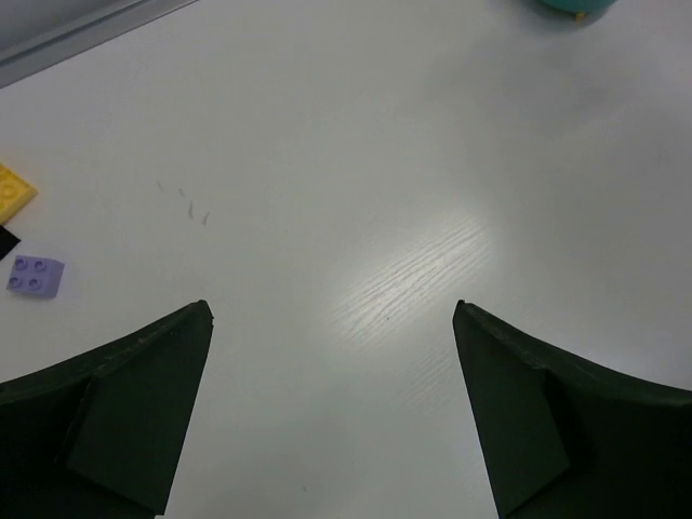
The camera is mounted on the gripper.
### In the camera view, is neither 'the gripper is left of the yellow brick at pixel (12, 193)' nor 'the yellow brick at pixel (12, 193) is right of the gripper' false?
No.

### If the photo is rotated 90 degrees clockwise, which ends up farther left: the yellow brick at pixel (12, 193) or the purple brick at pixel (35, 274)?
The purple brick.

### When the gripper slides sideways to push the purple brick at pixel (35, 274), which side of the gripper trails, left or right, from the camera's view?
Right.

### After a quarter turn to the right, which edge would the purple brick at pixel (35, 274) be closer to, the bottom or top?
Top.

